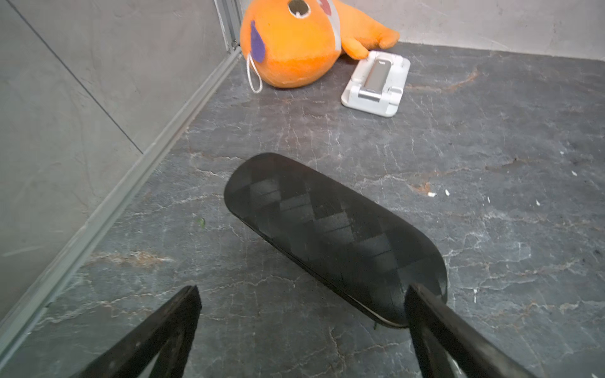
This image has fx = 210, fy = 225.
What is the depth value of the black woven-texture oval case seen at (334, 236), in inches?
5.5
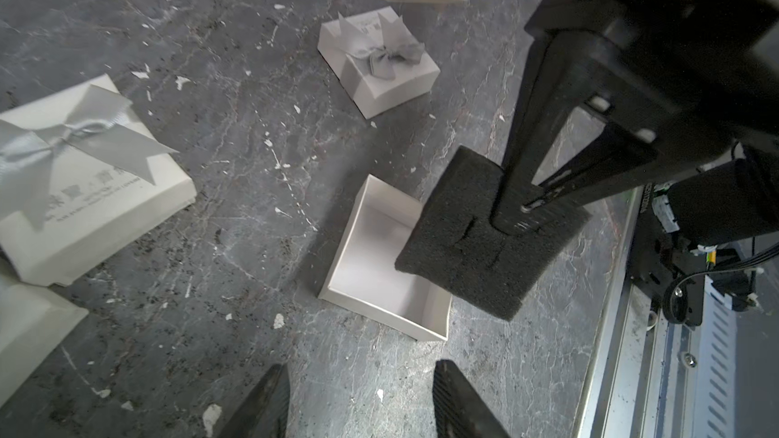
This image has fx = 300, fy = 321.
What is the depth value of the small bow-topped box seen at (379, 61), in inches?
9.3
